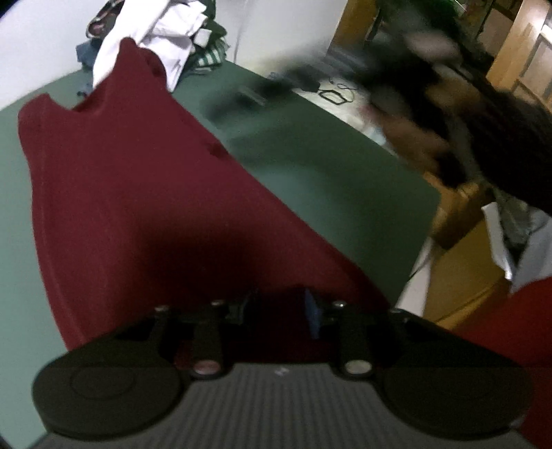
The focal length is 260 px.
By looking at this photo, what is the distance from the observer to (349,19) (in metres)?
1.06

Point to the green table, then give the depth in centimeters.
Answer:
[311, 166], 26.0 centimeters

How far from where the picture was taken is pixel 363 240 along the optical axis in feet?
0.73

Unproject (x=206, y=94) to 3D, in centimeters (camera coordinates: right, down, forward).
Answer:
(-10.7, -18.5, 30.1)

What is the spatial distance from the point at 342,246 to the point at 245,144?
145mm

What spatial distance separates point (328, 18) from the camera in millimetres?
968

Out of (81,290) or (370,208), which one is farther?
(370,208)

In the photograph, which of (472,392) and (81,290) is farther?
(81,290)

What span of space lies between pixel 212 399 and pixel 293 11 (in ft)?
4.00

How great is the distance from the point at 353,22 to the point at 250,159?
4.929 feet

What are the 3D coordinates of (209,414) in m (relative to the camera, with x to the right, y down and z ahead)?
(-0.016, 0.039, 0.041)

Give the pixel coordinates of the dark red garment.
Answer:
[138, 193]

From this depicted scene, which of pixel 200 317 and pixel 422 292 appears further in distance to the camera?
pixel 422 292

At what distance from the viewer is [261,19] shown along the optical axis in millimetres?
724

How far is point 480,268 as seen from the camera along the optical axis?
31.70 inches

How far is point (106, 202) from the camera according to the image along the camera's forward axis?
155 millimetres

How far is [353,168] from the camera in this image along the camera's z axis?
0.28 metres

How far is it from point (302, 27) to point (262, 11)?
30.1 centimetres

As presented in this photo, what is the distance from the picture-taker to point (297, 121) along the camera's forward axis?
306 mm
